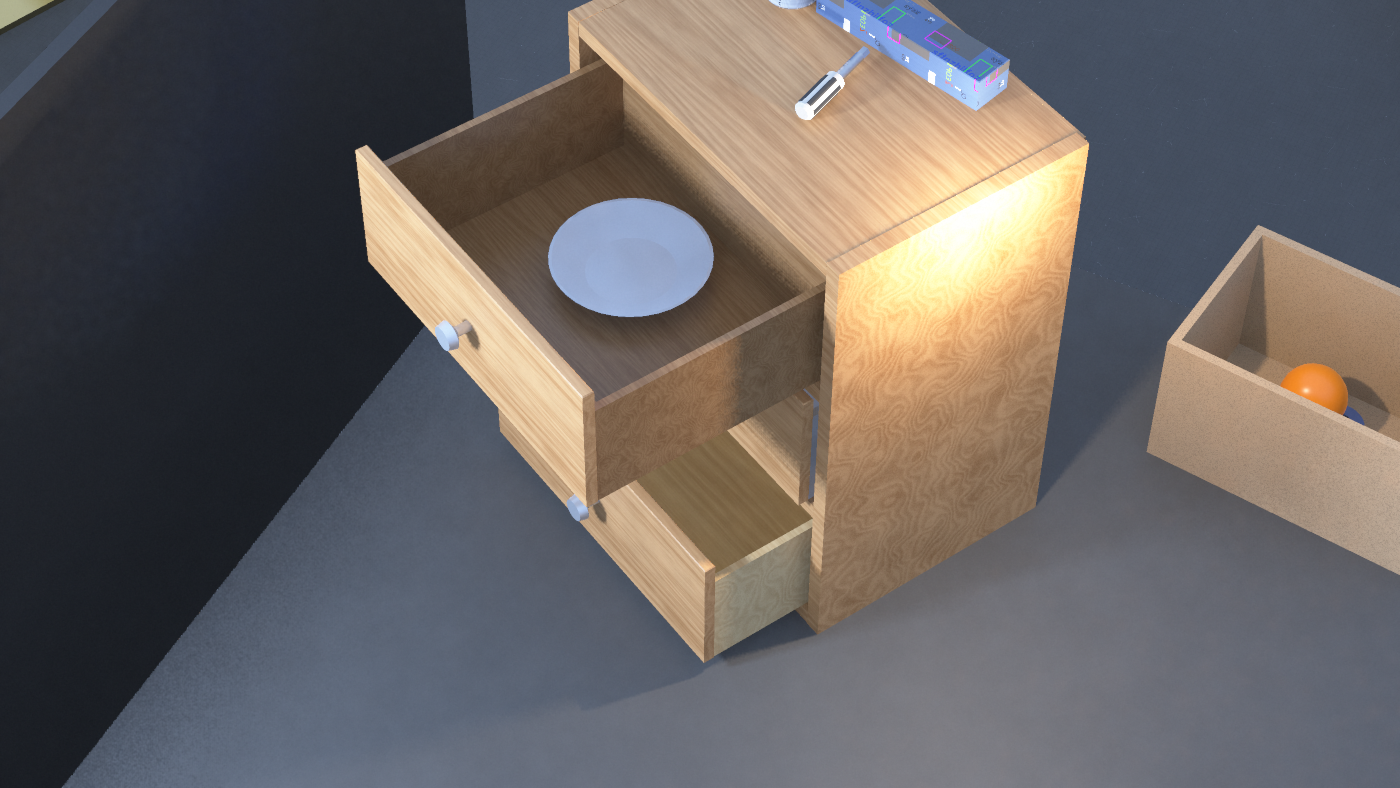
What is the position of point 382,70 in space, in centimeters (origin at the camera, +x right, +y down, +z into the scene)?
(-35.8, -36.5, 322.0)

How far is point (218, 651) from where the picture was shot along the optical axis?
280.9cm

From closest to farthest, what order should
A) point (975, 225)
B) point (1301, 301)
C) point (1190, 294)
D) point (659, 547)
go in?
1. point (975, 225)
2. point (659, 547)
3. point (1301, 301)
4. point (1190, 294)

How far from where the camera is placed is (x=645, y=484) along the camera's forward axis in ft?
9.600

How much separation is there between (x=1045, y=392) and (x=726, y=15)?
1.604ft

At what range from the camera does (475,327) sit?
251.2 cm

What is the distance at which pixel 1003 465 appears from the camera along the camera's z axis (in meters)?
2.836

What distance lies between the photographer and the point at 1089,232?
409.8 centimetres

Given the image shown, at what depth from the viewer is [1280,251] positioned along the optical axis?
2958 mm

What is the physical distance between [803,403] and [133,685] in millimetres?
999

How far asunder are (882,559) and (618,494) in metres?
0.270

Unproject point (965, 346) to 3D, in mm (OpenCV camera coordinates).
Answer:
(246, -44, 2644)

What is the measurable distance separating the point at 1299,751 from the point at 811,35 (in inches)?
32.61

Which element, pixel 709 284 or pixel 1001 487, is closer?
pixel 709 284

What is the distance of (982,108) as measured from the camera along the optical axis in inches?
101.53

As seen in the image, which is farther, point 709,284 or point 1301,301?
point 1301,301

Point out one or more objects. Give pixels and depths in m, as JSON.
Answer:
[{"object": "screwdriver", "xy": [827, 87], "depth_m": 2.568}]

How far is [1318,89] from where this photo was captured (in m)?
4.301
